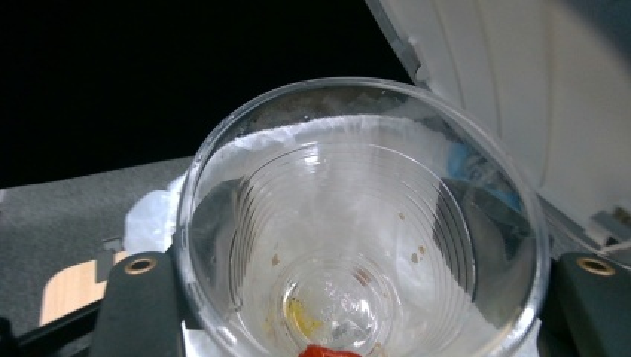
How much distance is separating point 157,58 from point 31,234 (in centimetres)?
76.8

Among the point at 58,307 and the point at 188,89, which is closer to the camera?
the point at 58,307

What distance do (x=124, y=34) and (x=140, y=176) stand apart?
0.615 metres

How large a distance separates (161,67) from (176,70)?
41 mm

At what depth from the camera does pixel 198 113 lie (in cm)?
112.1

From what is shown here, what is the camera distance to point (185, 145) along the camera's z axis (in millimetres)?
1203

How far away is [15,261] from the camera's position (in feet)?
3.416

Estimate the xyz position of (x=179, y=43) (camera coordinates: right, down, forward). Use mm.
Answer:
(-387, -383, 917)

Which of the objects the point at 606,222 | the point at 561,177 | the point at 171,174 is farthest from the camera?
the point at 171,174

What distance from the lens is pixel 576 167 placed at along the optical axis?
6.00 inches

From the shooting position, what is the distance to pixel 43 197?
3.978 ft

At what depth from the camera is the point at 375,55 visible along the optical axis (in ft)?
3.775

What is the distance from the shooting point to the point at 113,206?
1.207 meters

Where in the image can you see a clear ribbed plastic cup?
(365, 223)

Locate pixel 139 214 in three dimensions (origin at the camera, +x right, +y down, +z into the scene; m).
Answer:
(-0.114, 0.024, 0.210)

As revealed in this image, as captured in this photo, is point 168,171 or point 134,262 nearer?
point 134,262

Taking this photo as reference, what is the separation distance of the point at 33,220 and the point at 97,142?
15.27 inches

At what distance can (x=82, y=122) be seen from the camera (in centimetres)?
101.4
